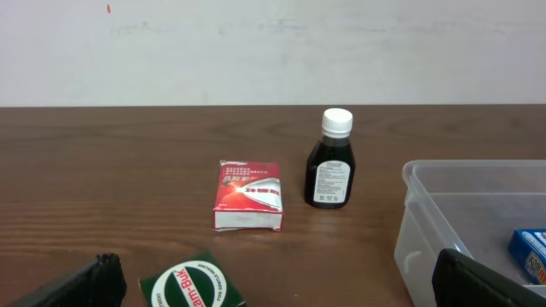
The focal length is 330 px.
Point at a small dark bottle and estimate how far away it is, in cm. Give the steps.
Pixel: (330, 162)
Endpoints: (309, 156), (353, 160)
Apparent span = √((353 - 309)² + (160 - 156)²) = 44 px
Physical span ≈ 4.6 cm
Distance = focal length × physical span / apparent span = 330 × 4.6 / 44 = 34.5 cm
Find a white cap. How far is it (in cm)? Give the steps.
Pixel: (336, 116)
Endpoints: (322, 123), (351, 123)
Apparent span = 351 - 322 = 29 px
Physical span ≈ 2.9 cm
Distance = focal length × physical span / apparent span = 330 × 2.9 / 29 = 33.0 cm
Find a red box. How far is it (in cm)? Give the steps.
Pixel: (249, 191)
Endpoints: (217, 195), (281, 196)
Apparent span = √((281 - 217)² + (196 - 195)²) = 64 px
Physical span ≈ 6.6 cm
Distance = focal length × physical span / apparent span = 330 × 6.6 / 64 = 34.0 cm
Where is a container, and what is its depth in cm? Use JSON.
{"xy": [473, 198], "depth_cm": 28.6}
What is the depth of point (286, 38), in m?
0.555
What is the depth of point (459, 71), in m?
0.613
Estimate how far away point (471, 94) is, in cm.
64.1
